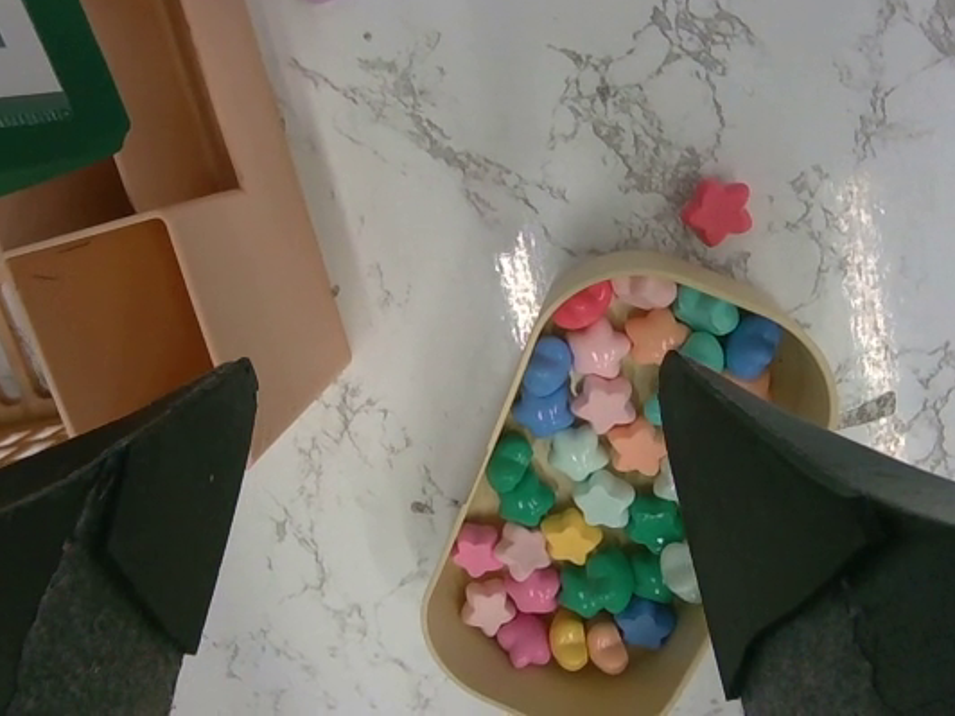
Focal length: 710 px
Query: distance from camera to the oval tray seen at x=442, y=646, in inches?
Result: 11.2 inches
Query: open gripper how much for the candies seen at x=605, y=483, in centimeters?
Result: 2.2 centimeters
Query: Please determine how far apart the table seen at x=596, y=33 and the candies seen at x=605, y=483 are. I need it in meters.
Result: 0.167 meters
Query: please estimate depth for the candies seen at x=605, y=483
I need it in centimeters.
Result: 27.1 centimeters
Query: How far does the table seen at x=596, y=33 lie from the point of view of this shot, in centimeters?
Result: 24.7 centimeters
